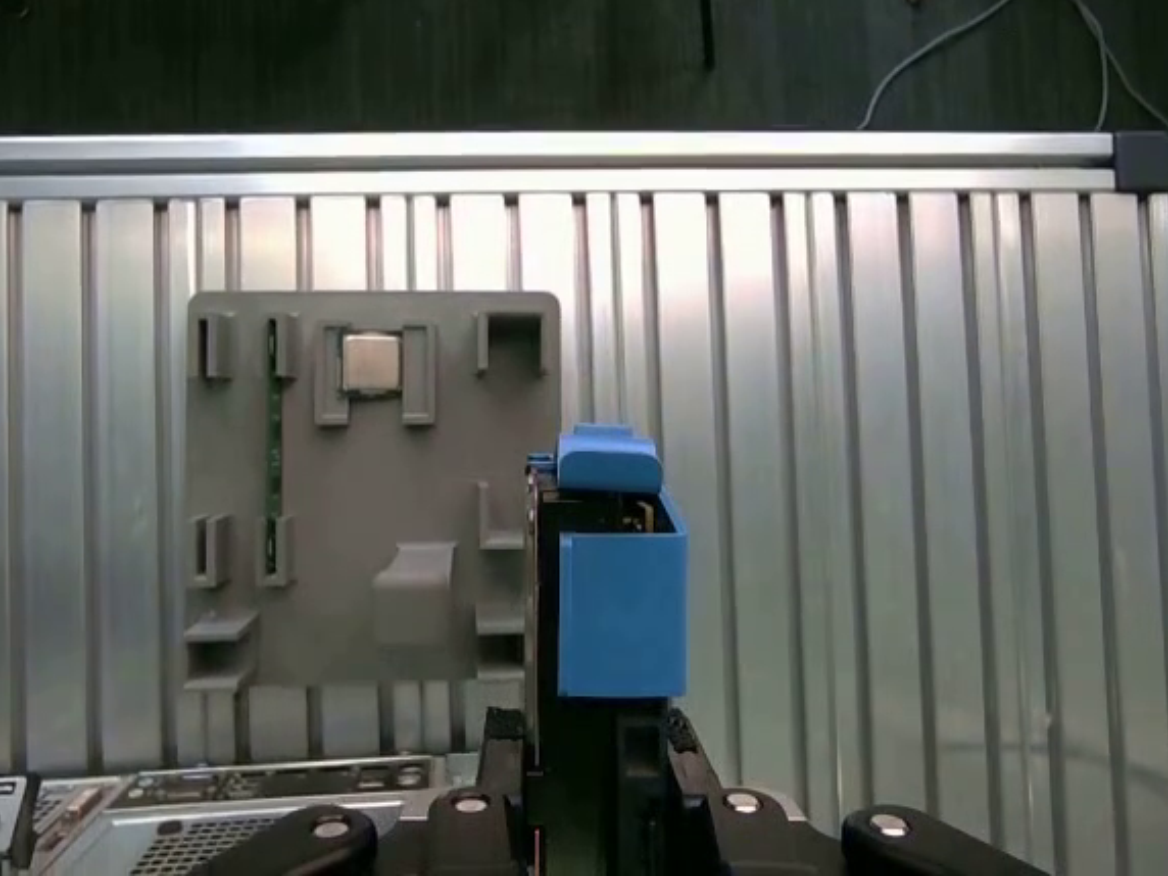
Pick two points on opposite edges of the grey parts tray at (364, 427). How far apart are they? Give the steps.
Real span: about 21.3 cm
Edge pixels: (370, 293), (370, 678)
Apparent span = 678 - 293 = 385 px
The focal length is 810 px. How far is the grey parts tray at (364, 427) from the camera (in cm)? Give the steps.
Depth = focal length * real span / apparent span = 810 * 21.3 / 385 = 44.8 cm
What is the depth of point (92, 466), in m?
0.440
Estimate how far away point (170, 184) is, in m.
0.448
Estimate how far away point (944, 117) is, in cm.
133.9
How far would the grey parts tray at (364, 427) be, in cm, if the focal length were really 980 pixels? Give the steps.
Depth = focal length * real span / apparent span = 980 * 21.3 / 385 = 54.2 cm
